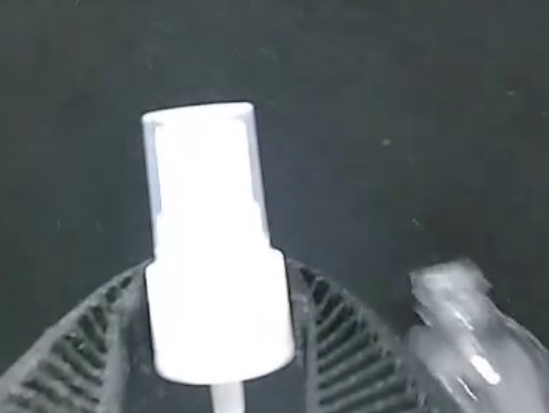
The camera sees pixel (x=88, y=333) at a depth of 0.11 m.
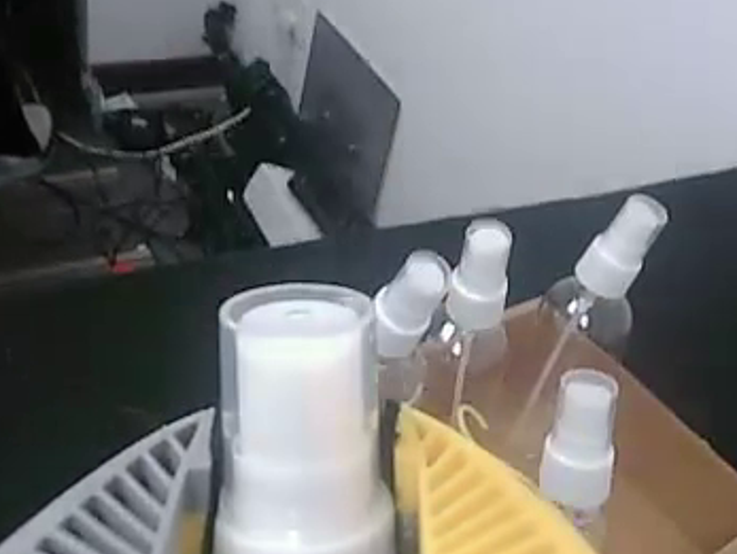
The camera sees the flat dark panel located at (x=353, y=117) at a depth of 1.41 m.
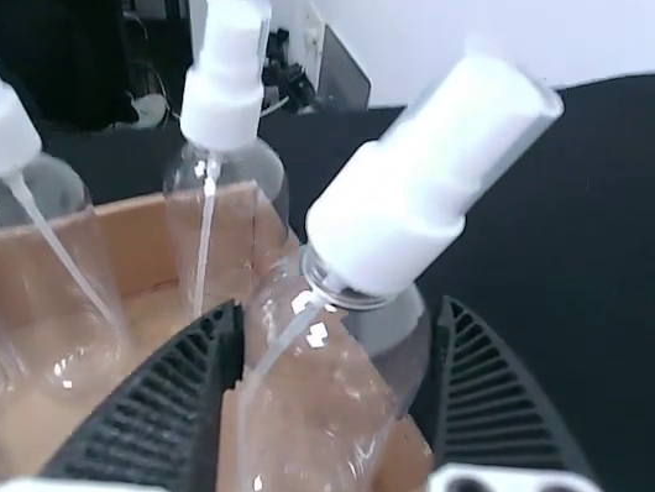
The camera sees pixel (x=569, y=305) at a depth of 0.26 m.
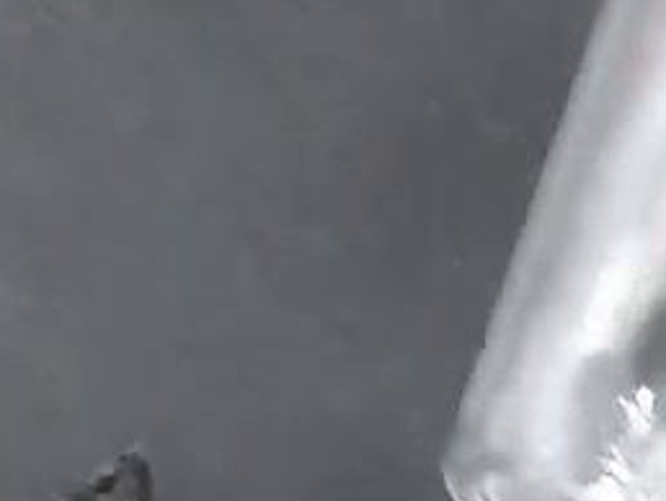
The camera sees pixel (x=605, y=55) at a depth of 0.16 m.
